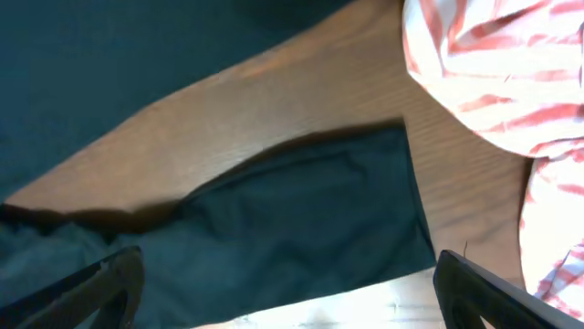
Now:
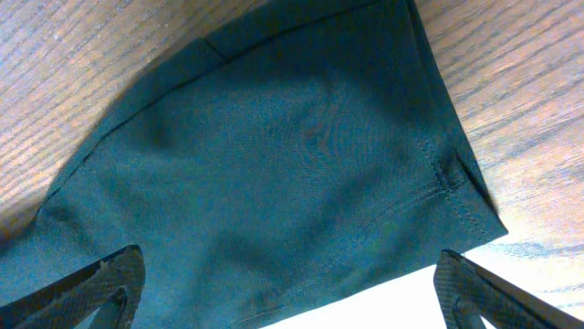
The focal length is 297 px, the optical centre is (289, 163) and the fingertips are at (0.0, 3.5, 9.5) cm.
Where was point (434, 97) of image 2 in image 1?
[411, 191]
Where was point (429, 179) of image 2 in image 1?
[404, 230]
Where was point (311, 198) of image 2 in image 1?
[344, 227]
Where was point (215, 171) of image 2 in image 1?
[297, 203]
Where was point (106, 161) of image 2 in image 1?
[246, 188]
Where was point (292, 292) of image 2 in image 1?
[318, 283]
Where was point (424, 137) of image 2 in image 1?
[404, 208]
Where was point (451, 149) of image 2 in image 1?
[416, 217]
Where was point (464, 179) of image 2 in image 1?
[420, 234]
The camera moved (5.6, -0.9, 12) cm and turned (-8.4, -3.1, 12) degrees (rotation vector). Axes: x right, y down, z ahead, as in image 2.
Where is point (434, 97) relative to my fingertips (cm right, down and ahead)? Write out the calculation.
In image 1: (411, 191)
Lens distortion: small
With the camera's turn undone = (411, 191) rotated by (8.4, 3.1, -12) degrees = (429, 119)
Shift in y = 119 − 97 = 22 px
Pixels from centre = 119 − 163 = -44 px
Depth = (focal length × move down − pixels from centre × move ahead) ÷ shift = (297 × (-0.9) − (-44) × 12) ÷ 22 = (-267.3 − (-528)) ÷ 22 = 260.7 ÷ 22 = 11.8 cm
Right of the camera = (x − centre x) × depth ÷ focal length = (434 − 289) × 11.8 ÷ 297 = 5.8 cm
Down from the camera = (y − centre y) × depth ÷ focal length = (97 − 163) × 11.8 ÷ 297 = -2.6 cm
From the fingertips = (right, down, depth) − fingertips = (5.8, -2.6, 11.8) − (0.0, 3.5, 9.5) = (5.8, -6.1, 2.3) cm
Between the fingers? no
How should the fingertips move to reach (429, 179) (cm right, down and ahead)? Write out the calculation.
In image 1: (404, 230)
Lens distortion: small, but the point shifts too little to triangulate reliably
Depth ≈ 12.2 cm
Right of the camera = (x − centre x) × depth ÷ focal length = (429 − 289) × 12.2 ÷ 297 = 5.8 cm
Down from the camera = (y − centre y) × depth ÷ focal length = (179 − 163) × 12.2 ÷ 297 = 0.7 cm
From the fingertips = (right, down, depth) − fingertips = (5.8, 0.7, 12.2) − (0.0, 3.5, 9.5) = (5.8, -2.8, 2.7) cm
Between the fingers? no
